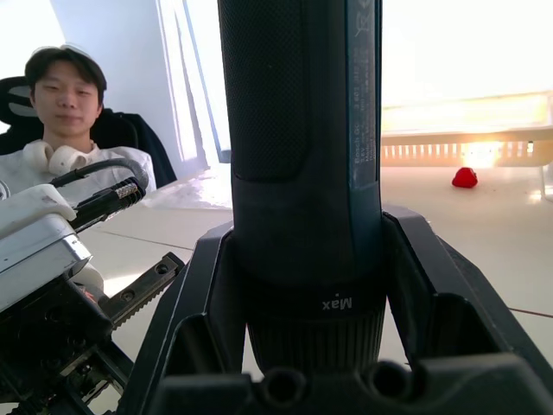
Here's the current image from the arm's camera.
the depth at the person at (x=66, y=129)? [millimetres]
Approximately 843 mm
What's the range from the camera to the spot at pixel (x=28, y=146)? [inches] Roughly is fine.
Approximately 32 in
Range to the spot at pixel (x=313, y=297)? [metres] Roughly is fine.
Approximately 0.08 m
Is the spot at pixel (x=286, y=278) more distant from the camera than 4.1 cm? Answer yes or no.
Yes
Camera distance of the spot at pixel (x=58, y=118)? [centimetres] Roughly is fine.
Approximately 83 cm
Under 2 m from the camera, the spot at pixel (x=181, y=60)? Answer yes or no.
Yes
